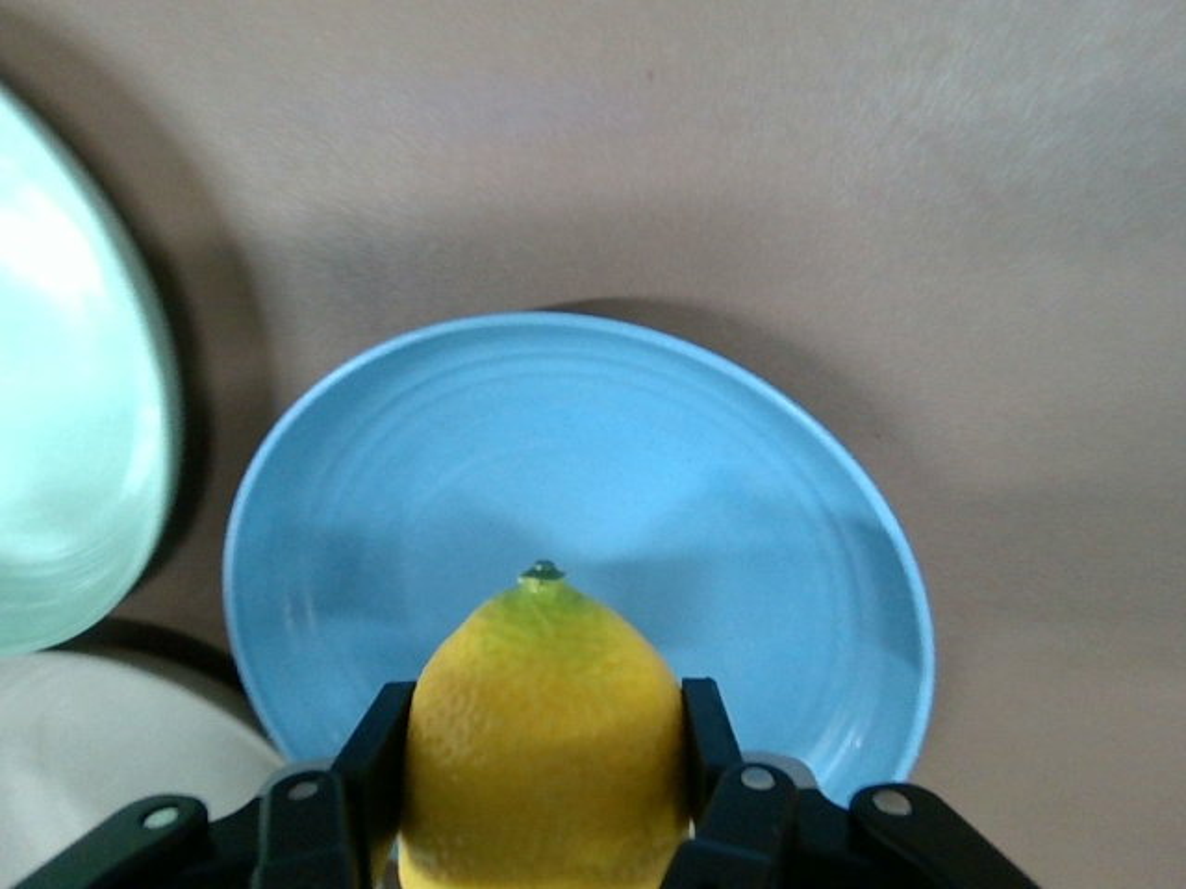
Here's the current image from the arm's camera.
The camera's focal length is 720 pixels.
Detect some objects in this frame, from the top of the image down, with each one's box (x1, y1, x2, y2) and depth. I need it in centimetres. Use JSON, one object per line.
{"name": "mint green plate", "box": [0, 87, 182, 654], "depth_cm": 20.8}
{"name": "blue plate", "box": [224, 313, 934, 802], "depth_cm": 19.5}
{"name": "white plate", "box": [0, 650, 282, 885], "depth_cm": 25.8}

